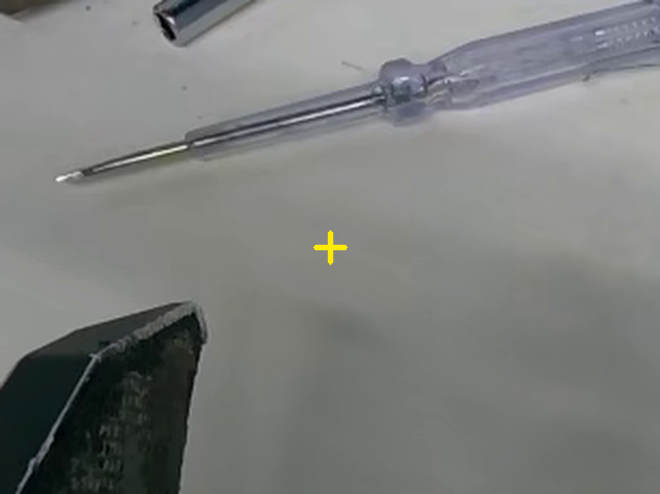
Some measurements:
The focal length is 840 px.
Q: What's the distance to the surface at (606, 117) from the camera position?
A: about 0.156 metres
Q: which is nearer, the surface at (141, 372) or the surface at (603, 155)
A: the surface at (141, 372)
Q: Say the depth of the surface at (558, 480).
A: about 0.116 metres
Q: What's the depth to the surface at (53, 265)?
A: about 0.149 metres
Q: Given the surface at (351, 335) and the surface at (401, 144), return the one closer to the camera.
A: the surface at (351, 335)
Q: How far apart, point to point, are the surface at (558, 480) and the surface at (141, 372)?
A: about 0.064 metres
